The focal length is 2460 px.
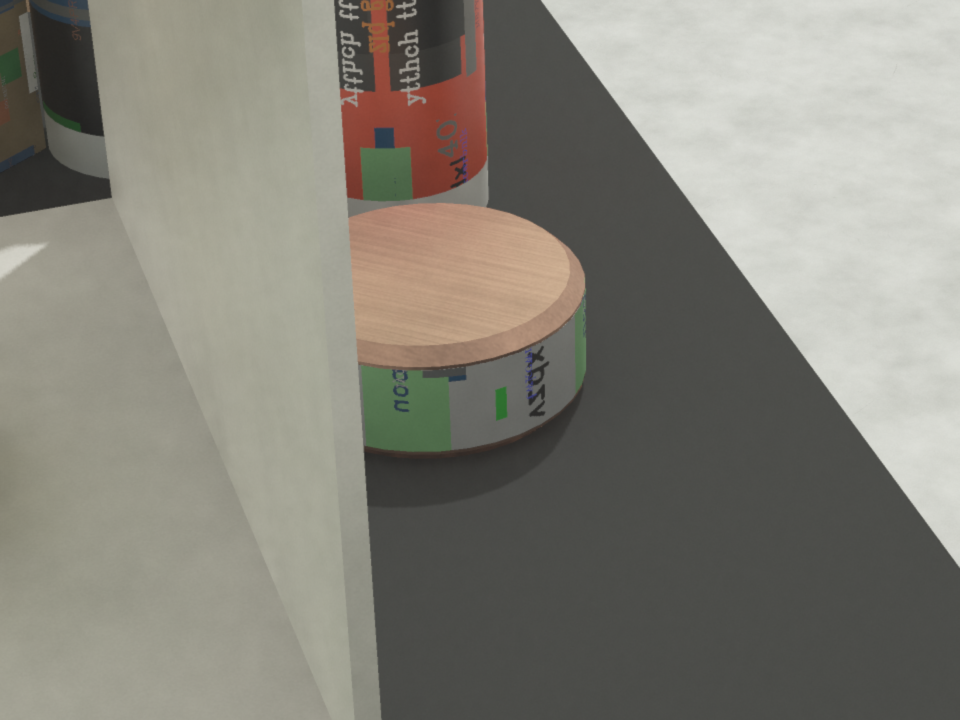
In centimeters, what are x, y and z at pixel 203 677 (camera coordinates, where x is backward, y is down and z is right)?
(-56.6, 7.3, -6.3)

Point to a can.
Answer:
(462, 328)

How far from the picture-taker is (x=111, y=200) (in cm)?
76.5

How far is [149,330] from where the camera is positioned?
698mm

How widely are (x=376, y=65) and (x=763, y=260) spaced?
132.1cm

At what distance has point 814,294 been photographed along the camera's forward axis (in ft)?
6.44

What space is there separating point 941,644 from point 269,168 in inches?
7.89

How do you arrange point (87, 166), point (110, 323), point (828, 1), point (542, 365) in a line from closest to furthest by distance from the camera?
point (542, 365), point (110, 323), point (87, 166), point (828, 1)

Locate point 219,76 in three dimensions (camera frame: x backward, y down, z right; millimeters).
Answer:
(-534, -61, -56)

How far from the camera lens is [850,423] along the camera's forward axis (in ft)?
2.16

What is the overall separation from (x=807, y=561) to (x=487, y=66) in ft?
0.99

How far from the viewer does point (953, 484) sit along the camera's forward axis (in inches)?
68.26

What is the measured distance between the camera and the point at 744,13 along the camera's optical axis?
2.43 metres

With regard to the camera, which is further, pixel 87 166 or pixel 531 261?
pixel 87 166

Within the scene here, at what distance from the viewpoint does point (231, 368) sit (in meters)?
0.60

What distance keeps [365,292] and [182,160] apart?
0.229 feet

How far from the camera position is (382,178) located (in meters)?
0.74

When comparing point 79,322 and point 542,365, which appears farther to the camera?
point 79,322
